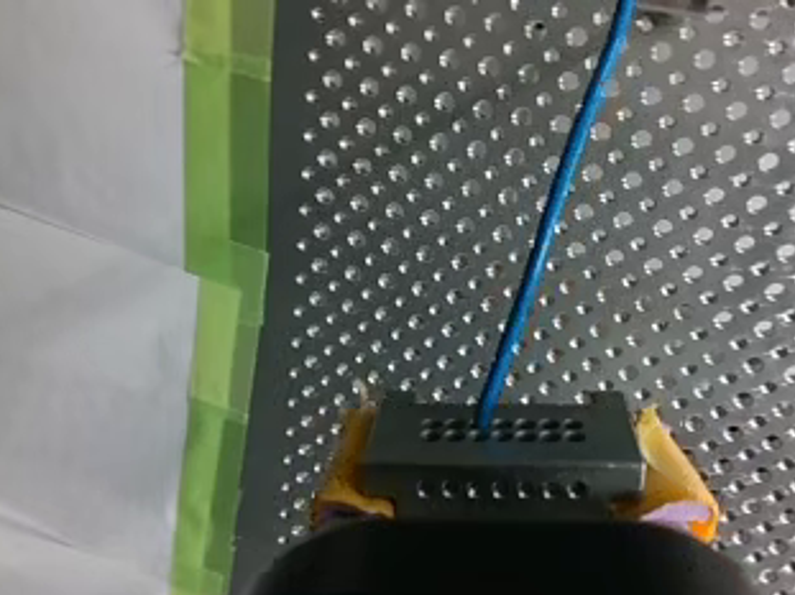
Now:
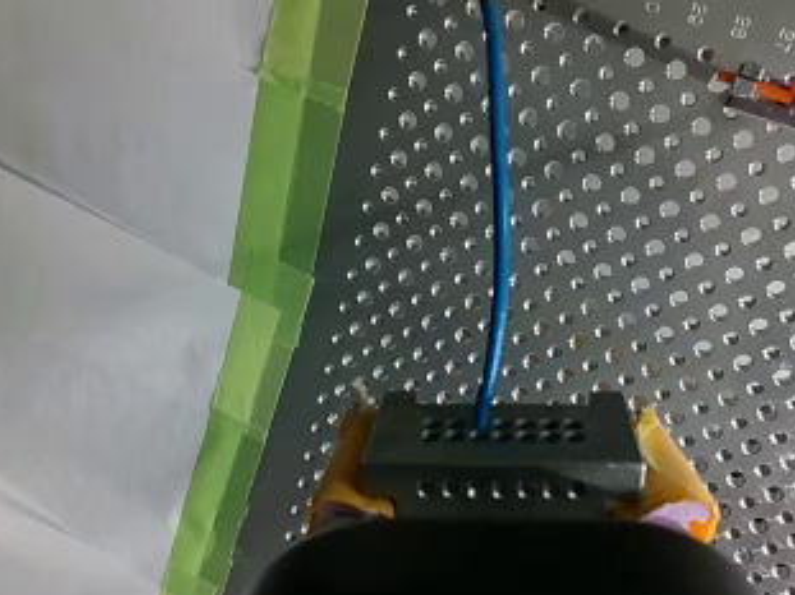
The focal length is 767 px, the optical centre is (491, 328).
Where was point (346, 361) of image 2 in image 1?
[312, 332]
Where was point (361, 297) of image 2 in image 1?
[316, 266]
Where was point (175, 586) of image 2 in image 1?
[182, 580]
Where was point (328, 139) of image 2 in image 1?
[259, 111]
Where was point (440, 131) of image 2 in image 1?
[366, 86]
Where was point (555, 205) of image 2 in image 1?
[490, 145]
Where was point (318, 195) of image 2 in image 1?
[258, 169]
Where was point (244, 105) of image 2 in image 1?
[171, 91]
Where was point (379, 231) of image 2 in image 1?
[323, 196]
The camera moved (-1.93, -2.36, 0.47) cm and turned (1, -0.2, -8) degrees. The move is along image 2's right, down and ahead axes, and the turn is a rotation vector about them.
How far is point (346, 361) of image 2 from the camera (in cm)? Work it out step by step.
Same point in image 1: (312, 332)
Lens distortion: small
Without the rotation = (312, 332) rotated by (-1, 0.2, 8) degrees = (315, 321)
Shift in y = 321 - 361 = -40 px
Pixels from centre = 321 - 328 = -7 px
Depth = (focal length * move down - pixels from centre * move ahead) / shift = (767 * (-2.36) - (-7) * 0.47) / (-40) = (-1810.12 - (-3.29)) / (-40) = -1806.83 / (-40) = 45.2 cm
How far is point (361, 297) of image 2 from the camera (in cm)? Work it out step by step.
Same point in image 1: (316, 266)
Lens distortion: small
Without the rotation = (316, 266) rotated by (-1, 0.2, 8) degrees = (328, 256)
Shift in y = 256 - 297 = -41 px
Pixels from centre = 256 - 328 = -72 px
Depth = (focal length * move down - pixels from centre * move ahead) / shift = (767 * (-2.36) - (-72) * 0.47) / (-41) = (-1810.12 - (-33.84)) / (-41) = -1776.28 / (-41) = 43.3 cm
